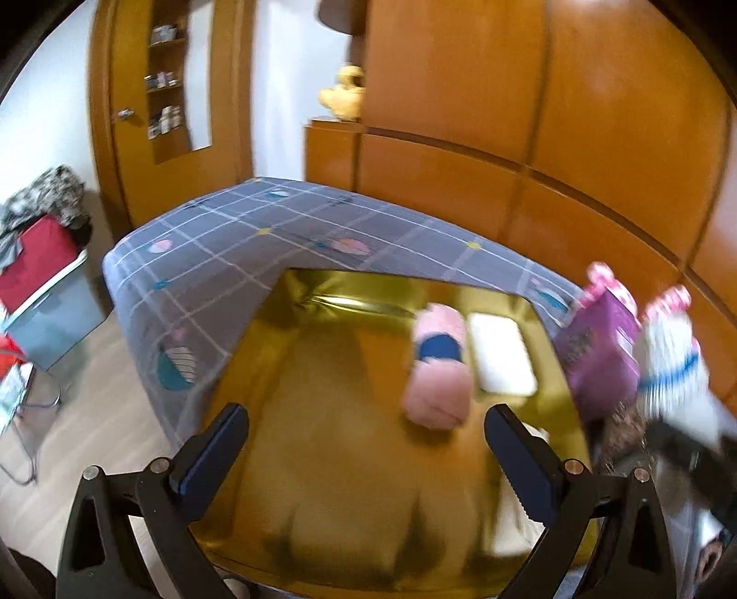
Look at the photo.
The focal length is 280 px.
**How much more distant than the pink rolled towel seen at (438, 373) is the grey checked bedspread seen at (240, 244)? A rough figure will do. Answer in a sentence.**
The grey checked bedspread seen at (240, 244) is farther by 9 inches.

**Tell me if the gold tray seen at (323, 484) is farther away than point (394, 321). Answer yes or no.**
No

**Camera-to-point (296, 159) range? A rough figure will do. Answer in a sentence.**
It's about 54 inches away.

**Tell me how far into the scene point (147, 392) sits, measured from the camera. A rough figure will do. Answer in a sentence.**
The depth is 9 inches.

